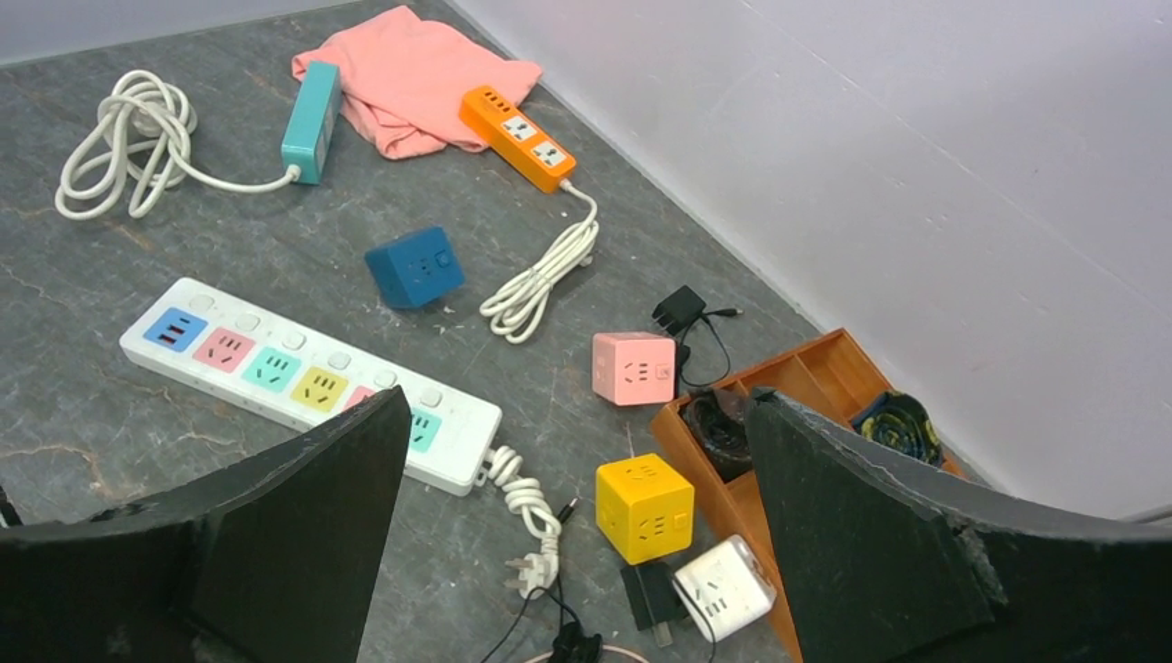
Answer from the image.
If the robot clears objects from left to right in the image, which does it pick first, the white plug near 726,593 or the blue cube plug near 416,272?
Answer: The blue cube plug
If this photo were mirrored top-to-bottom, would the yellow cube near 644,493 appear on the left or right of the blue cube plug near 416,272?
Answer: Right
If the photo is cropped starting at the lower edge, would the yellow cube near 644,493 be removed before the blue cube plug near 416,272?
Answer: Yes
